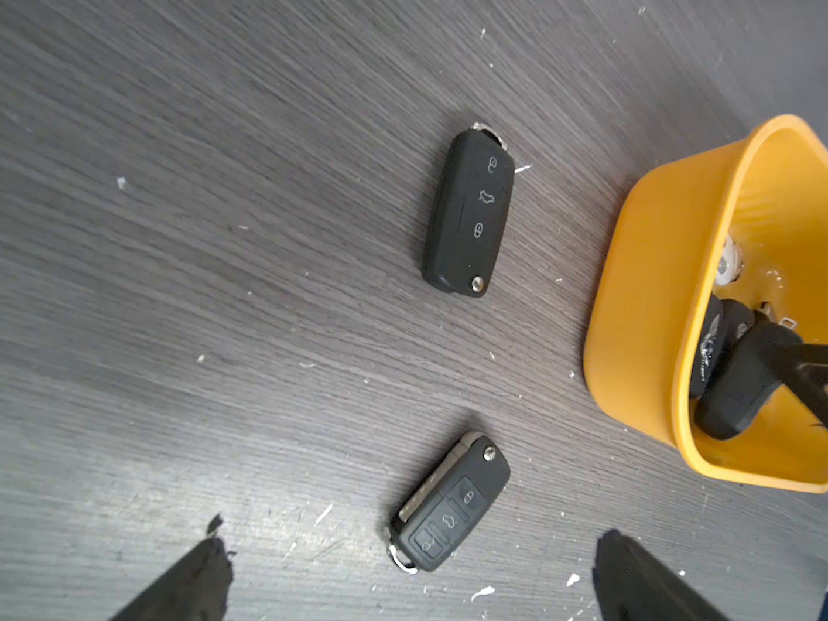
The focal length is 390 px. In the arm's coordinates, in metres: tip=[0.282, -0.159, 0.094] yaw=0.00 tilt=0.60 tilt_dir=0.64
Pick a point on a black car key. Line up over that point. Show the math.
Black car key: pixel (443, 511)
Going straight down, the gripper lands at: (316, 446)
Gap right in the image ≈ 0.053 m
Gap up in the image ≈ -0.034 m
Image right, in the arm's axes = (cos(yaw), sin(yaw)) = (cos(0.00), sin(0.00)) = (1.000, 0.000)
Image up, in the arm's axes = (-sin(yaw), cos(yaw)) = (0.000, 1.000)
Move = gap right × image right + gap up × image up = 0.053 × (1.000, 0.000) + (-0.034) × (0.000, 1.000) = (0.053, -0.034) m
Goal = tip + move = (0.282, -0.159) + (0.053, -0.034) = (0.335, -0.193) m
Length of the move = √(0.053² + (-0.034)²) = 0.063 m
Lined up already (within 0.02 m)? 0.063 ≥ 0.02, so no
